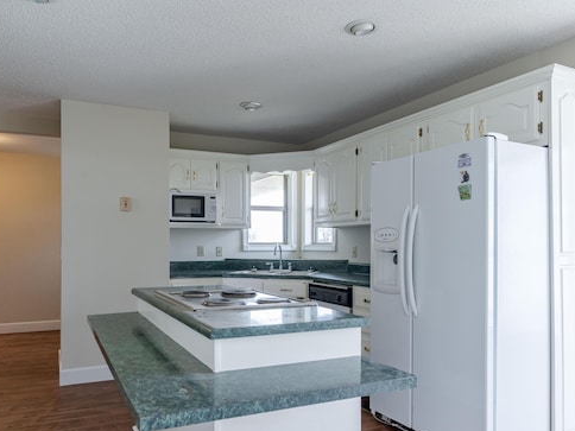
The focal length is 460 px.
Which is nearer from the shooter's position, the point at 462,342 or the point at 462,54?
the point at 462,342

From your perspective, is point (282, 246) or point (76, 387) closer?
point (76, 387)

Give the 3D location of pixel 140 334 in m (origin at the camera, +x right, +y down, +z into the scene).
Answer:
(-0.78, 0.63, 2.41)

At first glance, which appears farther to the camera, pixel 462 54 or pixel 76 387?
pixel 76 387

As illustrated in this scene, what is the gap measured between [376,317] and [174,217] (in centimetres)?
247

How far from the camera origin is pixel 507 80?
306 cm

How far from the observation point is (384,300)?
322 cm

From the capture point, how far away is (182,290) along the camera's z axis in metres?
2.96

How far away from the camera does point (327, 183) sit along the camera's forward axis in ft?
16.2

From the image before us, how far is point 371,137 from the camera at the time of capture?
4187mm

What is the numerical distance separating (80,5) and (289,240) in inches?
145

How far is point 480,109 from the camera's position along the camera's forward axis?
308 centimetres

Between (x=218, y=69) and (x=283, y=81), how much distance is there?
0.56 m

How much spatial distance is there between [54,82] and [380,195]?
8.95 ft

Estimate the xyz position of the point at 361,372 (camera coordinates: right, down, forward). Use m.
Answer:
(0.28, 0.59, 1.75)

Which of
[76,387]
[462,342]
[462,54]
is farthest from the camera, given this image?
[76,387]

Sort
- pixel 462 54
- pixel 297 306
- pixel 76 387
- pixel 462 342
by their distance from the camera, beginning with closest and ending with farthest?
pixel 297 306 < pixel 462 342 < pixel 462 54 < pixel 76 387

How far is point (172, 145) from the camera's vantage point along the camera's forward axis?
5.32m

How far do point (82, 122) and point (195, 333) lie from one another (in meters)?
3.05

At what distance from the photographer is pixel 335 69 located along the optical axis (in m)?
3.46

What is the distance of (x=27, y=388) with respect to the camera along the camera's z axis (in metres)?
3.94

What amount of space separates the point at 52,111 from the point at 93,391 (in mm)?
2708

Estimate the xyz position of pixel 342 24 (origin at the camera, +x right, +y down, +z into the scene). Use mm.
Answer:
(319, -1110, 2730)
